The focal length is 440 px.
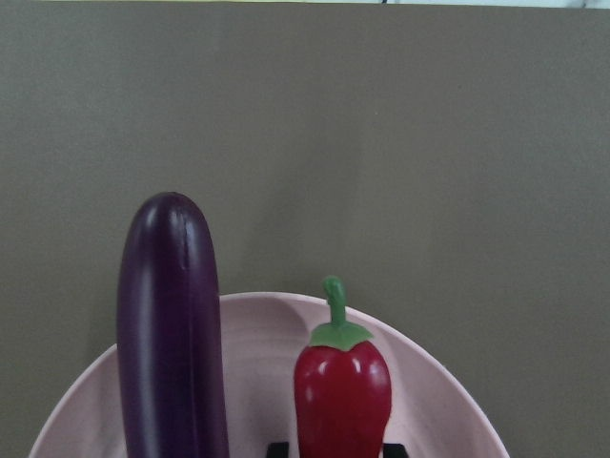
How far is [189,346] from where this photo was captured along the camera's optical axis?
169mm

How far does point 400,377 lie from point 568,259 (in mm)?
107

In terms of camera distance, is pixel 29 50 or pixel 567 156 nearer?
pixel 567 156

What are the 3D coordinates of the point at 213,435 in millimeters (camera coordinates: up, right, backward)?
(-81, -37, -176)

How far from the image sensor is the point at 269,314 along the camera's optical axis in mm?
210

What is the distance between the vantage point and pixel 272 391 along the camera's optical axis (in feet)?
0.72

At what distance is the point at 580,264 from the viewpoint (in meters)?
0.22

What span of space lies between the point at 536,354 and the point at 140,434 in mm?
185

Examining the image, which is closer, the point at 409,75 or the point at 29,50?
the point at 409,75

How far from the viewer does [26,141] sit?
26.8 cm

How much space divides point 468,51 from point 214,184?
16.2 cm

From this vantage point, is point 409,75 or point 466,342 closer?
point 466,342

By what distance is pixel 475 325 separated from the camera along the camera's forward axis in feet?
0.73

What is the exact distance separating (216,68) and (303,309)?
0.15 meters

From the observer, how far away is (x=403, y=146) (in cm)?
24.5

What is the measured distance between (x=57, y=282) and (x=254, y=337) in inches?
4.81

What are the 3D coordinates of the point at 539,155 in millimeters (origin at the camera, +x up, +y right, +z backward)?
(41, 125, -236)

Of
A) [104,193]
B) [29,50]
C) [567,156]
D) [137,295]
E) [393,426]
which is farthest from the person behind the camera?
[29,50]

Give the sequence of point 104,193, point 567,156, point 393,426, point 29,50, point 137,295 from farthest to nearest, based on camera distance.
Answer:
point 29,50 → point 104,193 → point 567,156 → point 393,426 → point 137,295

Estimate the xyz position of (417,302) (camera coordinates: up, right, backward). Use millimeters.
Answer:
(-37, 58, -228)

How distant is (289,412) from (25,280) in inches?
6.60

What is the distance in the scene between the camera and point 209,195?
0.25m

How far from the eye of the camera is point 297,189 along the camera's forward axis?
24.6 cm
